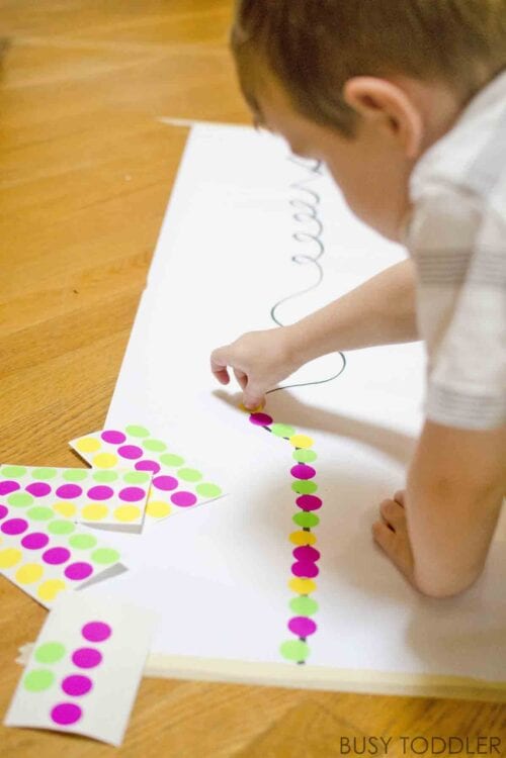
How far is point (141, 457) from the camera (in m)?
0.69
